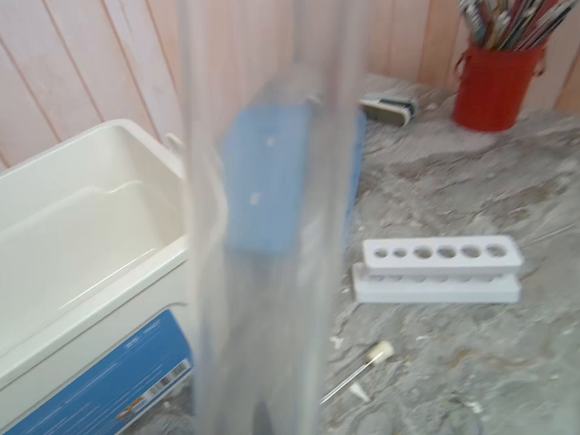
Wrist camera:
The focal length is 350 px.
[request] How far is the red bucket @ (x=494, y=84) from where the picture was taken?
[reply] 49.2 cm
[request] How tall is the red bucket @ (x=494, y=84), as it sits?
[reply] 10.3 cm
